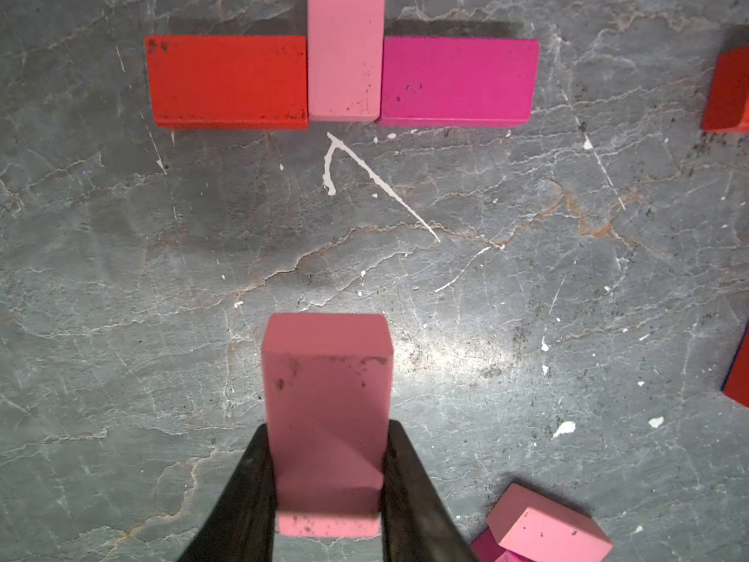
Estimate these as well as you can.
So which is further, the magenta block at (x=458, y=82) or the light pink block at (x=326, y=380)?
The magenta block
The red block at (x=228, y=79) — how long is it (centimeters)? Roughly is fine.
6 cm
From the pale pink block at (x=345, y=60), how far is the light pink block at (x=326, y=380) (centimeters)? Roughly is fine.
11 cm
